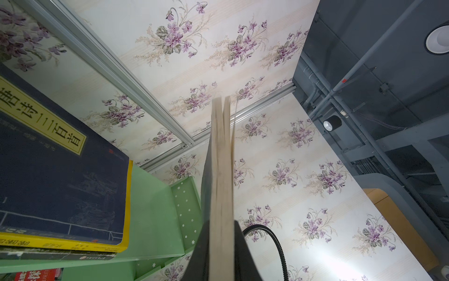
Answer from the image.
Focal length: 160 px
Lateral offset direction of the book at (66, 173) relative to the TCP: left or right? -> Left
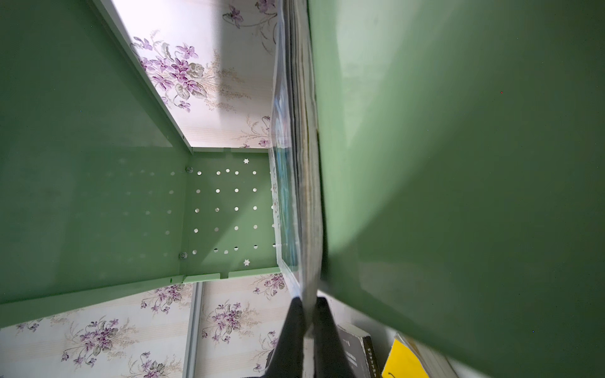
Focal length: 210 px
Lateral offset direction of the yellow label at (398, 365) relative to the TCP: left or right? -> Right
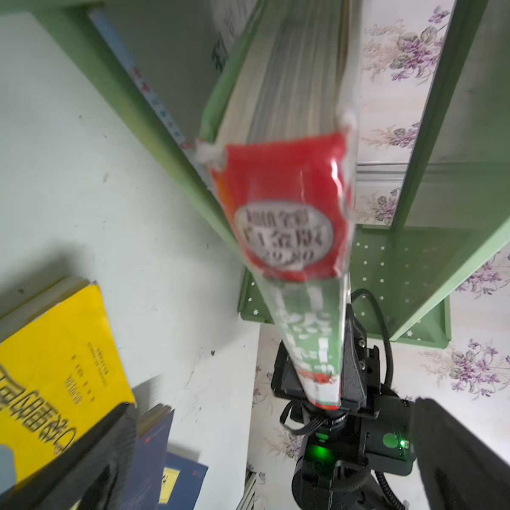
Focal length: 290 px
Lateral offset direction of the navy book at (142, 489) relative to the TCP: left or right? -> Left
